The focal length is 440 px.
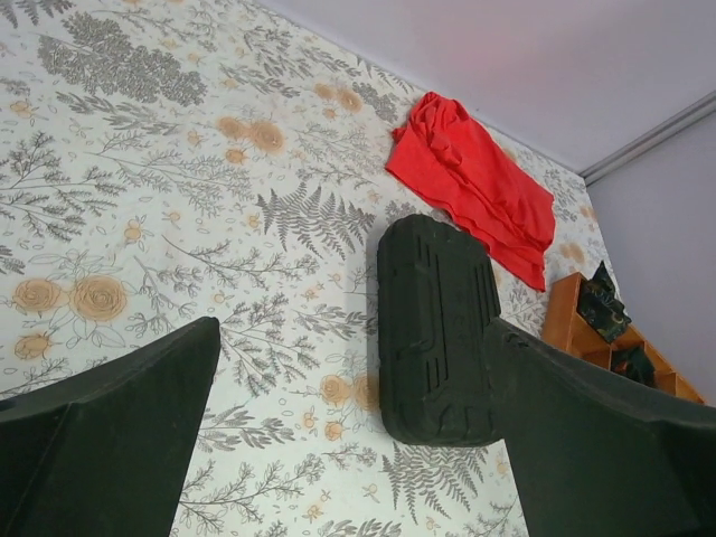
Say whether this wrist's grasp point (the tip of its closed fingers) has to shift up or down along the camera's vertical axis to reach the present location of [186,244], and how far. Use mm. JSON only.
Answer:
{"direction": "up", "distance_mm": 46}

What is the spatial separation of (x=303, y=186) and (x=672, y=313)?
722 millimetres

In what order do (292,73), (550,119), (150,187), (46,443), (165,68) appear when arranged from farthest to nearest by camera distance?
(550,119), (292,73), (165,68), (150,187), (46,443)

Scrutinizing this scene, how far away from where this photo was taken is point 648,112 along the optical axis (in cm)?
84.1

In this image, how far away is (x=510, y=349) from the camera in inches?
4.98

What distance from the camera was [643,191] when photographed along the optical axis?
890 millimetres

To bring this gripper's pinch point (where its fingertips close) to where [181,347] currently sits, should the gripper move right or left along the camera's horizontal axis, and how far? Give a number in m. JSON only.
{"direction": "left", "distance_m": 0.046}

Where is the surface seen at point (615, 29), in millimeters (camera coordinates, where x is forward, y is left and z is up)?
(678, -402, 387)

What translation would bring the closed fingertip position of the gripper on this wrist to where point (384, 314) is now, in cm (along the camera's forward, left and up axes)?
(31.6, -2.9, -2.5)

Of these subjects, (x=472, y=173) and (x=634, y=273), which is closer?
(x=472, y=173)

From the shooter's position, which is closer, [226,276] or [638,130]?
[226,276]

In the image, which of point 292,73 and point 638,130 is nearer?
point 292,73

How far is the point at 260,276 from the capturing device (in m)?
0.430

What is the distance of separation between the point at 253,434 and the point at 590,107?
83.5 centimetres

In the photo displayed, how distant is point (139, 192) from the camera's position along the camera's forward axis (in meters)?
0.396

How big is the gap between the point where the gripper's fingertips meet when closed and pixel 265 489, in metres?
0.269

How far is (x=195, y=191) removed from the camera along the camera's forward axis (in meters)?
0.428

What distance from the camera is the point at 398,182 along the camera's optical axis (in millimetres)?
605

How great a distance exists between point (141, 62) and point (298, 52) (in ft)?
0.738

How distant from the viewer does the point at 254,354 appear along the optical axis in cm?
39.6

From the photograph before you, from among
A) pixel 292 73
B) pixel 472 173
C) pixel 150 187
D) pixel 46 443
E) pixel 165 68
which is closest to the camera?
pixel 46 443

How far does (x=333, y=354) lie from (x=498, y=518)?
0.258 meters

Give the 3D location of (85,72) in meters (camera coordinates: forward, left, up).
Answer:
(0.415, 0.267, 0.196)

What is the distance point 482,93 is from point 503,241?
0.300 meters

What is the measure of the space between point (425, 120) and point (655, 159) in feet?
1.815

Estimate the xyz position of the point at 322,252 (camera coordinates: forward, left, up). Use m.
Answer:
(0.485, 0.043, 0.025)

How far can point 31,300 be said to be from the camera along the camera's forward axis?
0.318 meters
